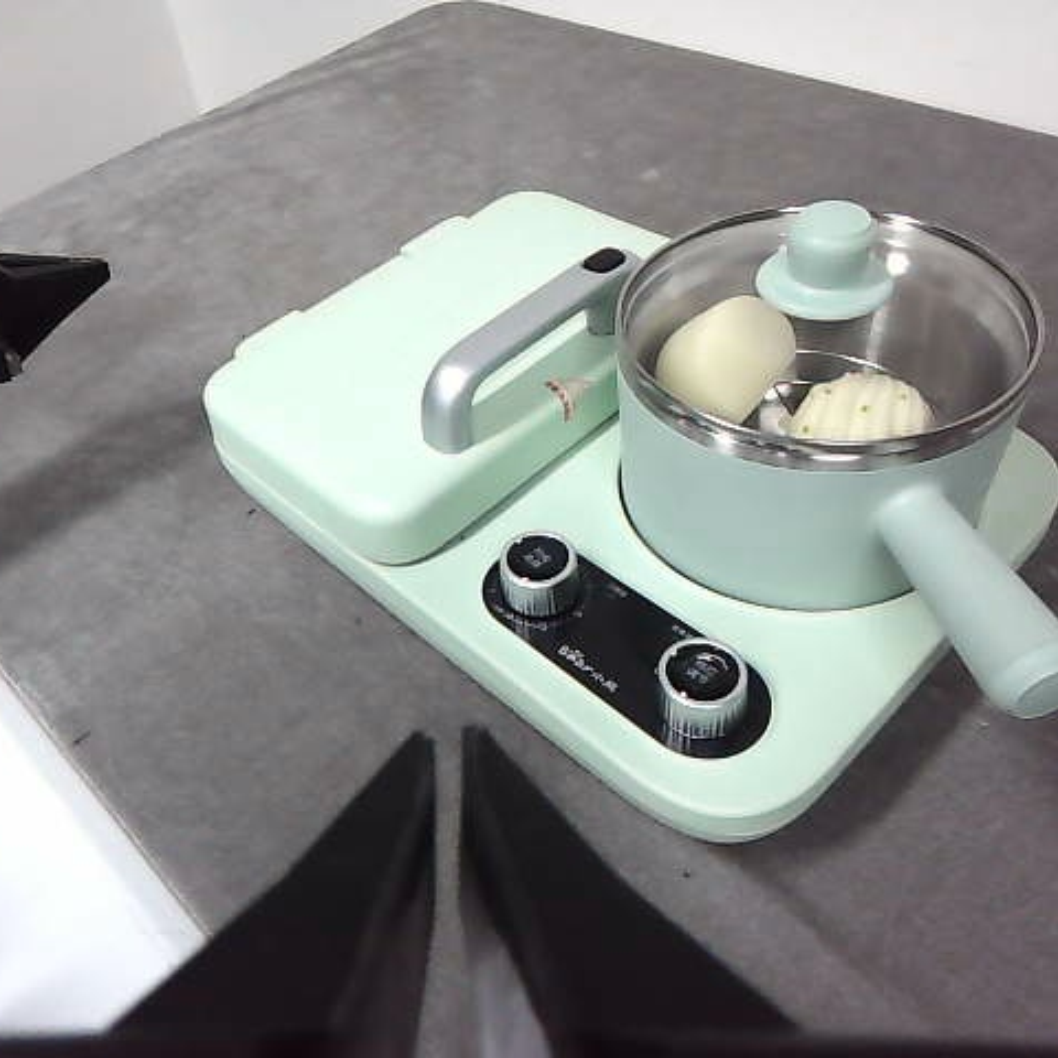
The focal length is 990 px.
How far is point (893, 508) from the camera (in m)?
0.357
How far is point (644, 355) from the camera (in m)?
0.413
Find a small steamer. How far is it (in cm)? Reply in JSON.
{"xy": [823, 472], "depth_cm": 35.3}
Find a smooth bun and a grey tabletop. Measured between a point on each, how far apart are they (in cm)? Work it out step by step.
Smooth bun: at (724, 355), depth ≈ 41.4 cm
Grey tabletop: at (274, 664), depth ≈ 49.0 cm
Difference across the image ≈ 24.4 cm
Depth difference = 49.0 - 41.4 = 7.6 cm
Distance = √(difference across the image² + depth difference²) = √(24.4² + 7.6²) = 25.6 cm
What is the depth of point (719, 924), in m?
0.378
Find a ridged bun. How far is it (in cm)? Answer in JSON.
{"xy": [860, 406], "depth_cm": 38.2}
